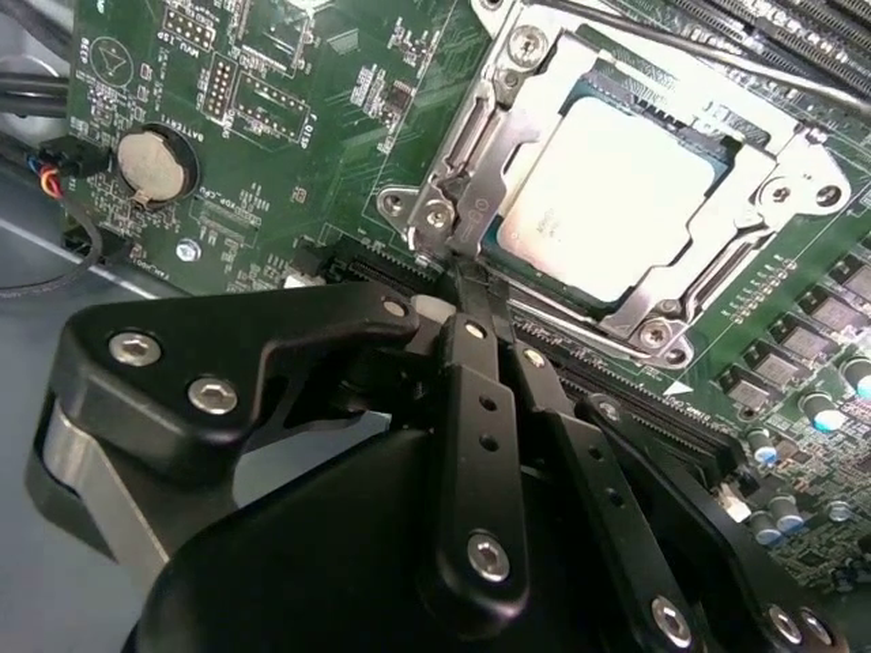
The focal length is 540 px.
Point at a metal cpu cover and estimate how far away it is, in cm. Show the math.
Location: (591, 177)
Edges: (550, 321), (686, 56)
Size in pixels = sqrt((686 - 550)**2 + (321 - 56)**2) = 298 px
Actual size ~ 7.3 cm
Distance = focal length * actual size / size in pixels = 540 * 7.3 / 298 = 13.2 cm
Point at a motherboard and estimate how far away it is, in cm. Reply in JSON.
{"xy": [279, 132], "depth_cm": 14.6}
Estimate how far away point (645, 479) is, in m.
0.10
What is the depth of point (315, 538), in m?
0.06
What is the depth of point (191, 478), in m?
0.07
